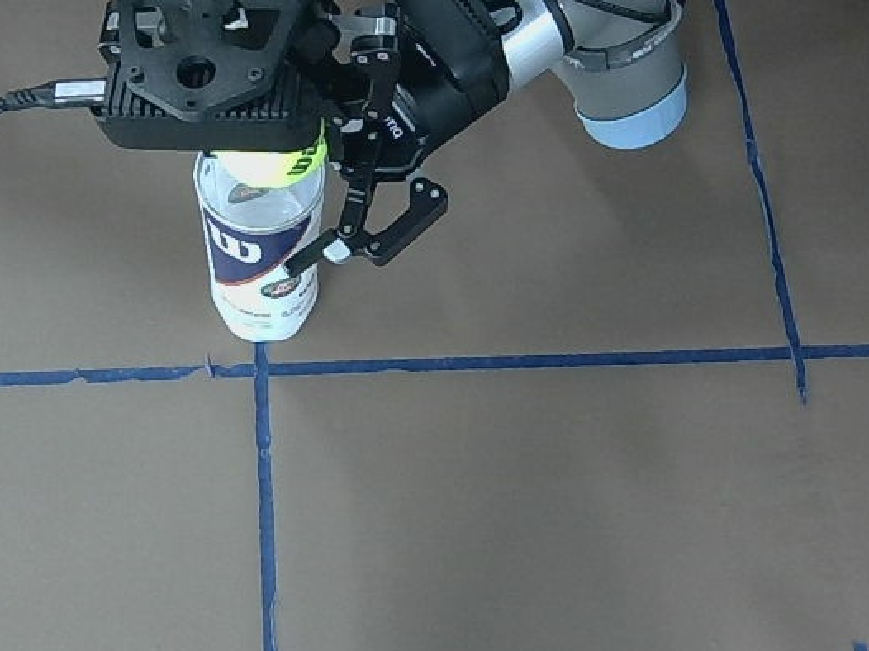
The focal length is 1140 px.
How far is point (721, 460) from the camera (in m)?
0.819
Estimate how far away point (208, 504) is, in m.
0.795
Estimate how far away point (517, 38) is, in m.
0.670
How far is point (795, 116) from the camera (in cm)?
94.2
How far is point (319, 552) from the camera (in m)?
0.782
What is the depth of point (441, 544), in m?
0.789
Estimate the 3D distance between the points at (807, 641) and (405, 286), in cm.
36.7
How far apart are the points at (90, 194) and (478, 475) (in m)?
0.364
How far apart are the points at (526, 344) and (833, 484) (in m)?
0.238
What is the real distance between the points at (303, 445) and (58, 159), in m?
0.296
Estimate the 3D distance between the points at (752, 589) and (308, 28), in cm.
53.3
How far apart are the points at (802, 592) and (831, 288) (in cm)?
23.5
